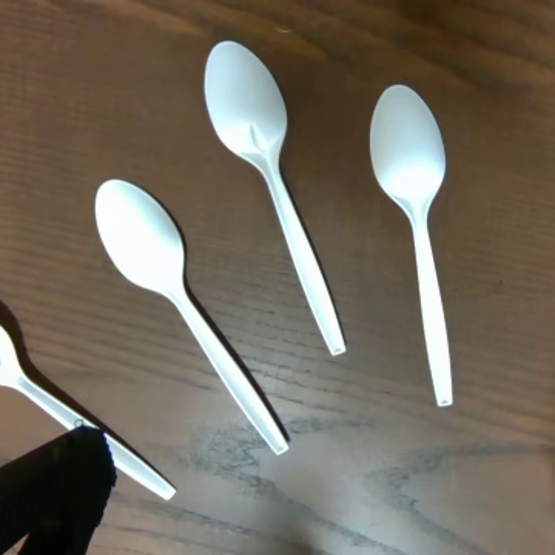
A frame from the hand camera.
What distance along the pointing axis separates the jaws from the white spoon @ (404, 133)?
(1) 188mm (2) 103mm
(1) 188mm
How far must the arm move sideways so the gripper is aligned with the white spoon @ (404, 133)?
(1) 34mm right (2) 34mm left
(1) 34mm right
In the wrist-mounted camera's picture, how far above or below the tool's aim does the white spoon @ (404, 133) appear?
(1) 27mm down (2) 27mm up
(2) 27mm up
